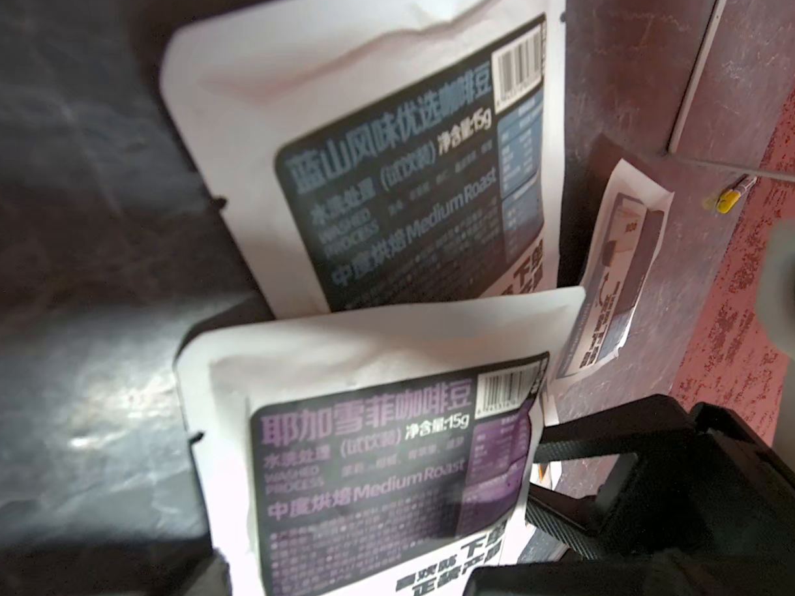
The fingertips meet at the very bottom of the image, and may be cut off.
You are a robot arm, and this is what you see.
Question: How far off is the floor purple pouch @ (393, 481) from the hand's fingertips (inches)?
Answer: The separation between the fingertips and the floor purple pouch @ (393, 481) measures 0.9 in.

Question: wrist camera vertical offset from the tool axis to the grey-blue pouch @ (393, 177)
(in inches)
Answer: On the wrist cam picture, the grey-blue pouch @ (393, 177) is away from where the fingers aim, vertically, by 2.9 in up.

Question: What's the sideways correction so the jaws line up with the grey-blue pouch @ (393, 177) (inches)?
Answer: The sideways correction needed to align the end effector with the grey-blue pouch @ (393, 177) is 0.4 in left.

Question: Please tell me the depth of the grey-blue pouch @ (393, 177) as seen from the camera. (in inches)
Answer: The distance from the camera to the grey-blue pouch @ (393, 177) is 3.4 in.

